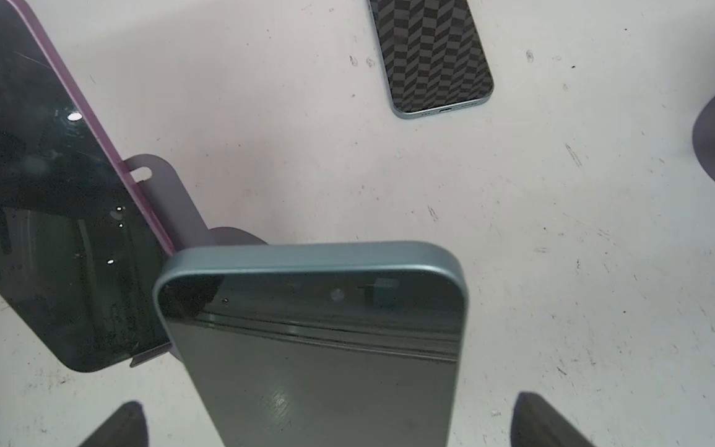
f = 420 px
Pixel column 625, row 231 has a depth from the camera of two hundred sixty-eight millimetres.
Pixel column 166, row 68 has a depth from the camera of three hundred ten millimetres.
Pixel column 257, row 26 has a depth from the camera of three hundred twenty-two millimetres.
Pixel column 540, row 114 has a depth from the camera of two hundred ninety-two millimetres.
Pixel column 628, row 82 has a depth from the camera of three hundred millimetres.
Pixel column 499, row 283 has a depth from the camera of two hundred fifty-nine millimetres.
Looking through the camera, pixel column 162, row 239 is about one hundred sixty-three millimetres away.
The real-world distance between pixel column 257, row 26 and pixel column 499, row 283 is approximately two hundred fifty-two millimetres.
